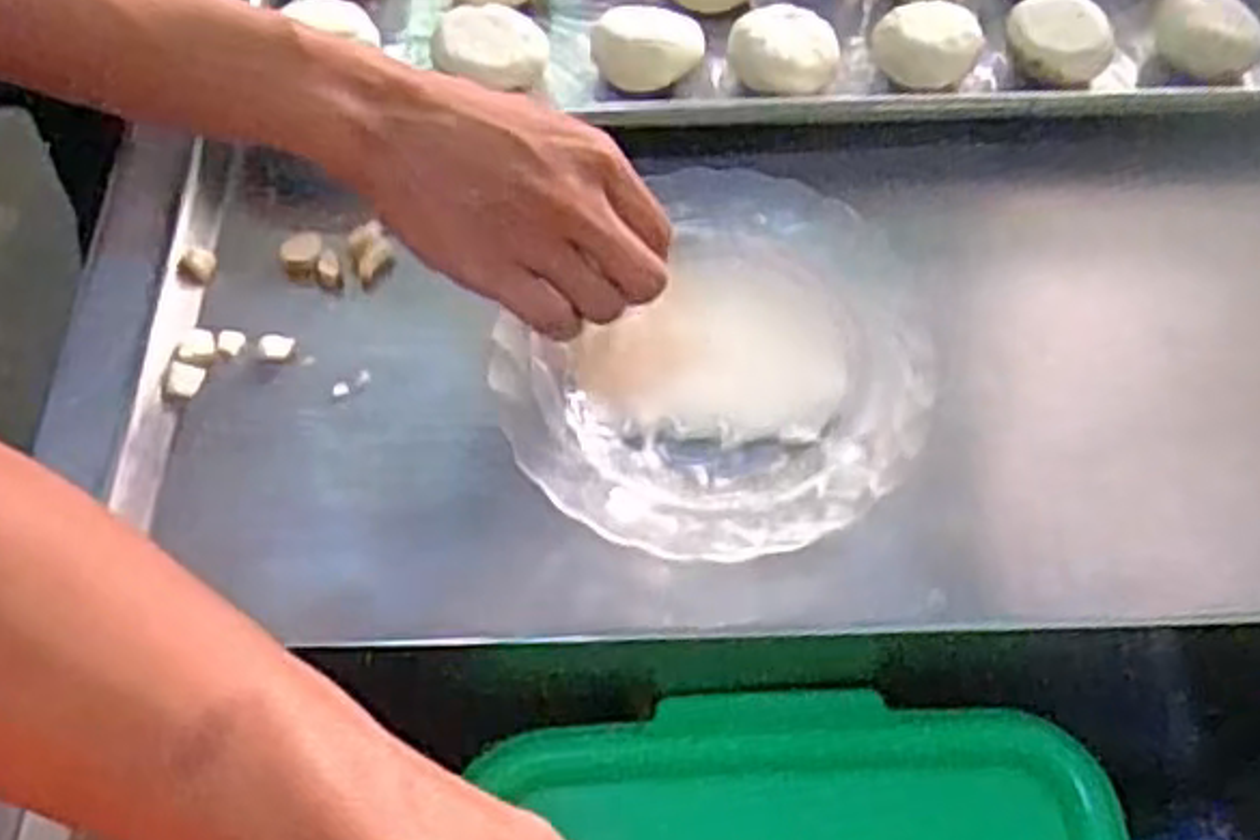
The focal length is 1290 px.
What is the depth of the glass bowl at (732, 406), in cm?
56.3
